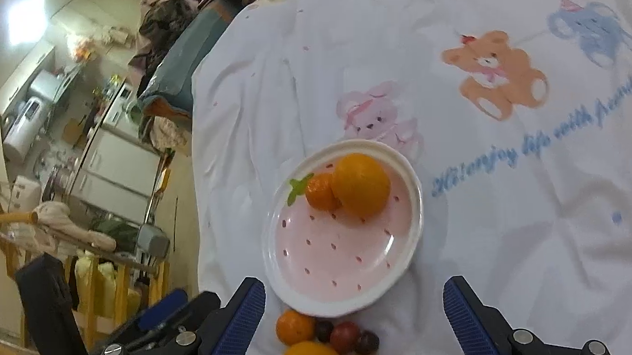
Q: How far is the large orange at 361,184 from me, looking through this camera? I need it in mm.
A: 263 mm
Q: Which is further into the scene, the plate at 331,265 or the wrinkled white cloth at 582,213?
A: The plate
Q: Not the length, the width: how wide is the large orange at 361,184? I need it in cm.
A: 5.3 cm
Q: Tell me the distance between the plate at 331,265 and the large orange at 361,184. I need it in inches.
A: 3.8 in
